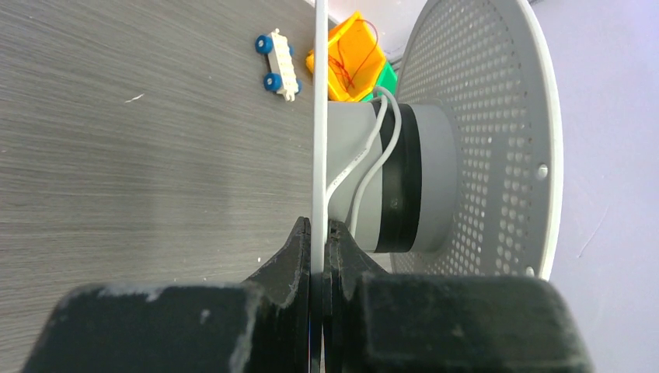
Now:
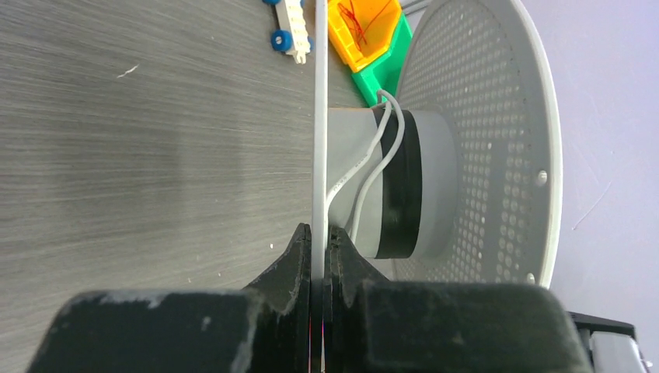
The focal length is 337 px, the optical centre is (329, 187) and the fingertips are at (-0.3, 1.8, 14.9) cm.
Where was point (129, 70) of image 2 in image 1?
[135, 97]
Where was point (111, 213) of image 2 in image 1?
[108, 210]
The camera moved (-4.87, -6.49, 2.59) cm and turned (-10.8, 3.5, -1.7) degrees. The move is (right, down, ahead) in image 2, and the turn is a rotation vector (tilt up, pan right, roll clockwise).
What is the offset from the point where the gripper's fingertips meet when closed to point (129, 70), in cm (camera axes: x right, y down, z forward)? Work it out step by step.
Match in image 1: (135, 97)
Lens distortion: small
Without the rotation = (135, 97) rotated by (10.8, -3.5, 1.7) degrees = (94, 12)
Shift in y = 12 - 70 = -58 px
Pixels from centre = 12 - 187 = -175 px
Depth = (focal length * move down - pixels from centre * move ahead) / shift = (337 * (-6.49) - (-175) * 2.59) / (-58) = (-2187.13 - (-453.25)) / (-58) = -1733.88 / (-58) = 29.9 cm
Right of the camera ≈ -17.9 cm
Down from the camera ≈ -10.6 cm
From the fingertips = (right, down, depth) - fingertips = (-17.9, -10.6, 29.9) - (-0.3, 1.8, 14.9) = (-17.6, -12.4, 15.0) cm
Between the fingers? no
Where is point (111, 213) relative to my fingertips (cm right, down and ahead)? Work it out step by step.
Match in image 1: (108, 210)
Lens distortion: small
Without the rotation = (108, 210) rotated by (10.8, -3.5, 1.7) degrees = (76, 139)
Shift in y = 139 - 213 = -74 px
Pixels from centre = 139 - 187 = -48 px
Depth = (focal length * move down - pixels from centre * move ahead) / shift = (337 * (-6.49) - (-48) * 2.59) / (-74) = (-2187.13 - (-124.32)) / (-74) = -2062.81 / (-74) = 27.9 cm
Right of the camera ≈ -18.2 cm
Down from the camera ≈ 2.2 cm
From the fingertips = (right, down, depth) - fingertips = (-18.2, 2.2, 27.9) - (-0.3, 1.8, 14.9) = (-17.9, 0.4, 13.0) cm
Between the fingers? no
